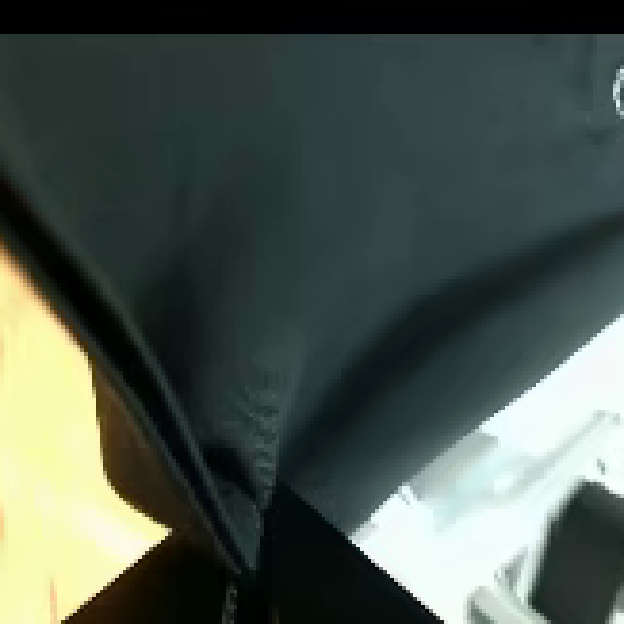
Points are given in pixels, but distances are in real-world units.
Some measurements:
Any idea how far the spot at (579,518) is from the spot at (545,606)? Around 81 mm
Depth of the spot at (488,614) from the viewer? Around 705 mm
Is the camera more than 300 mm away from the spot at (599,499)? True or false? True
